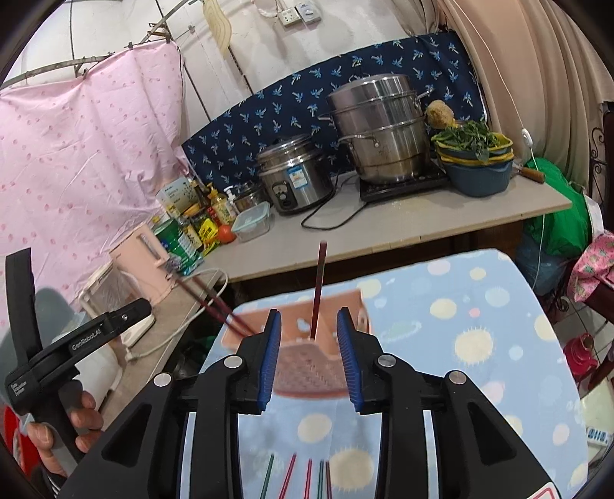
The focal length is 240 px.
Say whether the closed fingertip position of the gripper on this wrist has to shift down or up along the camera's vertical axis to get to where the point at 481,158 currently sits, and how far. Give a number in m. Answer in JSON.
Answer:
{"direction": "up", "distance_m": 0.264}

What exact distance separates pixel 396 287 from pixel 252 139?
3.052 ft

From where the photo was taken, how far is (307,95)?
0.821 m

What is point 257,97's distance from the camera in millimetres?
853

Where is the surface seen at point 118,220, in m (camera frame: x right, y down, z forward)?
(-0.737, -0.144, 0.698)

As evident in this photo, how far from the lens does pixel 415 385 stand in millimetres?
62

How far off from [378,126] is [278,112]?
54.3cm

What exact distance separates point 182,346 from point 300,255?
0.468m

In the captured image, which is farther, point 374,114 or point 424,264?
point 374,114

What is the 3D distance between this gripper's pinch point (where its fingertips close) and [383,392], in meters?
0.068

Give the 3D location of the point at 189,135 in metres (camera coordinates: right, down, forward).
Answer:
(-0.670, -0.692, 1.091)

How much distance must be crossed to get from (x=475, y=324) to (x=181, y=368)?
737mm

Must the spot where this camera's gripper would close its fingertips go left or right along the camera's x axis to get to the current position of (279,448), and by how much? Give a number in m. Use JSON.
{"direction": "left", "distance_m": 0.043}

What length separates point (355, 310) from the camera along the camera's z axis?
0.920 ft

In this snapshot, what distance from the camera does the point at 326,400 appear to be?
0.996 feet

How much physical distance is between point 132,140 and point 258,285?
886 millimetres

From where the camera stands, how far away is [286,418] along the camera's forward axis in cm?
30.0

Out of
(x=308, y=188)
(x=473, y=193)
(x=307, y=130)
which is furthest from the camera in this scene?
(x=307, y=130)

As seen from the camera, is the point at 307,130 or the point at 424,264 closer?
the point at 424,264

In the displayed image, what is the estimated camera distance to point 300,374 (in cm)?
27.9

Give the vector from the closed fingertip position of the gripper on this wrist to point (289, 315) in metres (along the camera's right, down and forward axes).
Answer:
(-0.026, 0.039, 0.177)

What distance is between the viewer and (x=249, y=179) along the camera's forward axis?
45.94 inches

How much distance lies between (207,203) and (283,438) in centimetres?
103.0

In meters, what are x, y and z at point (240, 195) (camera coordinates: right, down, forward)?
(-0.317, -0.288, 1.043)

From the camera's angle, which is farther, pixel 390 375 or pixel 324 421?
pixel 324 421

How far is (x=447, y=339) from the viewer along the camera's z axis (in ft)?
0.976

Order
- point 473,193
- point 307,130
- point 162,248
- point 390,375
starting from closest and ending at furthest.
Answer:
point 390,375 → point 473,193 → point 162,248 → point 307,130
